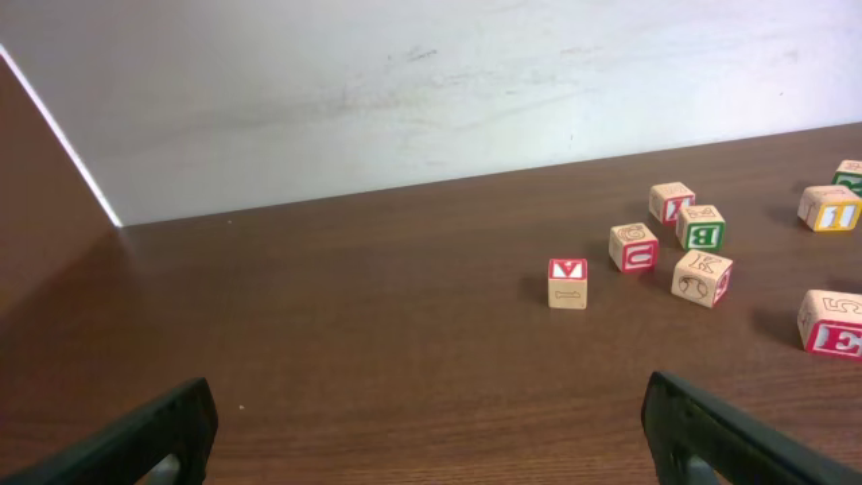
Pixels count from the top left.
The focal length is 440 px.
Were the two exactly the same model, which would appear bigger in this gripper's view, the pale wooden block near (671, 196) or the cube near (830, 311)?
the cube

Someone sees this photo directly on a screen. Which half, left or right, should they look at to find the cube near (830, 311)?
right

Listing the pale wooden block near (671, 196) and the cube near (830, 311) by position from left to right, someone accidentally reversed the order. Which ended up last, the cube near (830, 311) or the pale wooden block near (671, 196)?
the pale wooden block

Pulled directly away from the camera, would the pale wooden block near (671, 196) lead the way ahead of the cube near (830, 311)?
yes

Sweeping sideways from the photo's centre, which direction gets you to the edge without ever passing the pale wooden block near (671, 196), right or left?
left

